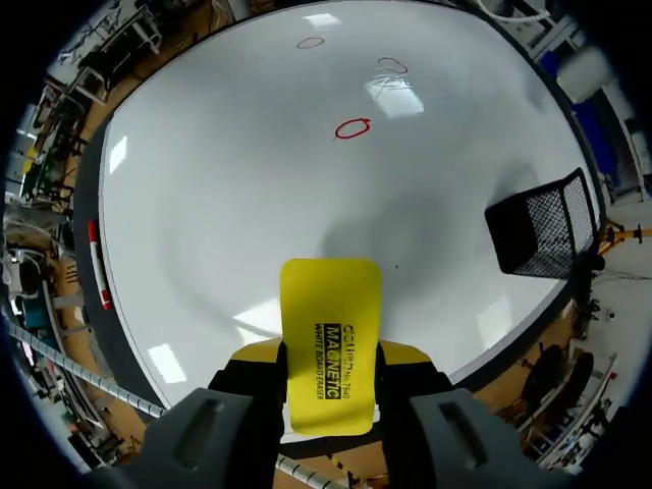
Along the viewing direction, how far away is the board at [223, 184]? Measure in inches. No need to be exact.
Roughly 7 inches.
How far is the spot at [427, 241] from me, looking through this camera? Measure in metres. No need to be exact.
It's roughly 0.17 metres from the lens.
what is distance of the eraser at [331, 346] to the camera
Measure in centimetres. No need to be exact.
Maybe 10 centimetres.
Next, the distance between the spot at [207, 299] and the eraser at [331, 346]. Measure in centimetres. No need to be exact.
Estimated: 14 centimetres.
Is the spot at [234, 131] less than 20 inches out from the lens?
yes
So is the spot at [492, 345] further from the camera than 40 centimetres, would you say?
no
